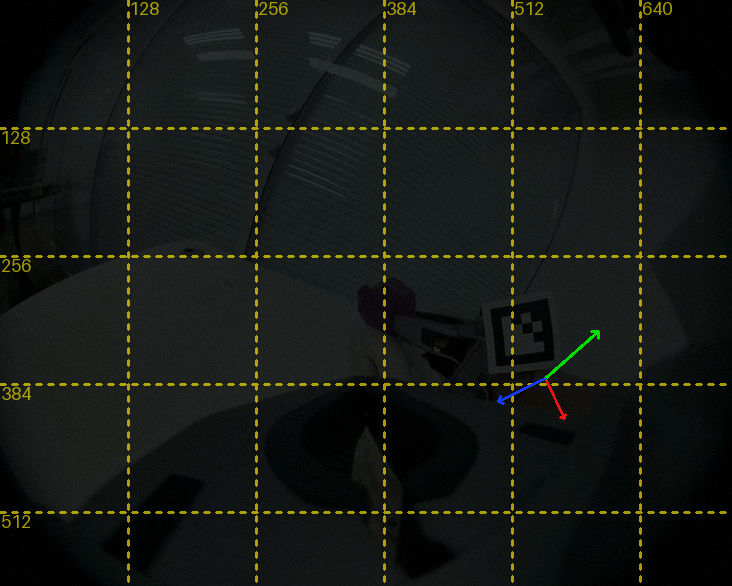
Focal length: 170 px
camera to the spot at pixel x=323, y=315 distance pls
39.2 centimetres

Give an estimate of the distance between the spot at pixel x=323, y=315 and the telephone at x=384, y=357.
22.0 centimetres

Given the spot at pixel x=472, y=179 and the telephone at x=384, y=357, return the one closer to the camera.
the telephone at x=384, y=357

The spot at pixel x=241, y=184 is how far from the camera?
37.9 centimetres

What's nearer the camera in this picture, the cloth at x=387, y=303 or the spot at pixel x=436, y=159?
the cloth at x=387, y=303

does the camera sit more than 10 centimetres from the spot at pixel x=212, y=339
yes

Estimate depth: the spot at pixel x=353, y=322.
42.9 centimetres

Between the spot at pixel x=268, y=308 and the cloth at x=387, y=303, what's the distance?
23.8 centimetres

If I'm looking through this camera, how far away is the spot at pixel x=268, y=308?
31.9 centimetres

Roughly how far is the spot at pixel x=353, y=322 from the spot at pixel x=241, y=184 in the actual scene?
49.8 centimetres

